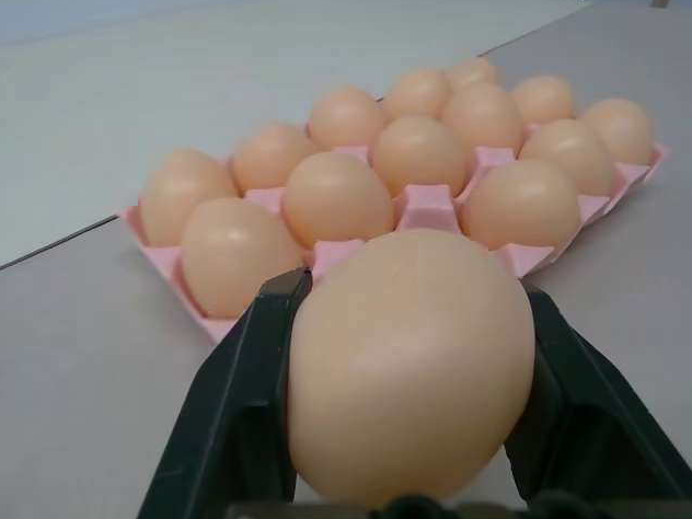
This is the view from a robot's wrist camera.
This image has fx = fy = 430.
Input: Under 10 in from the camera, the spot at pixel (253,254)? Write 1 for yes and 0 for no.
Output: 1
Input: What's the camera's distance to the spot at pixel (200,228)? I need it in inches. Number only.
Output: 5.3
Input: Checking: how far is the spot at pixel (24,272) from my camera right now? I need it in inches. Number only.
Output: 7.3
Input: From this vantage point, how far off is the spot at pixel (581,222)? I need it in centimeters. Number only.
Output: 15.6
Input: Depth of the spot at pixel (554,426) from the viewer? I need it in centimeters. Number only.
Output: 6.1
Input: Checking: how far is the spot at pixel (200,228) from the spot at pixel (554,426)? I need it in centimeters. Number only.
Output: 11.1
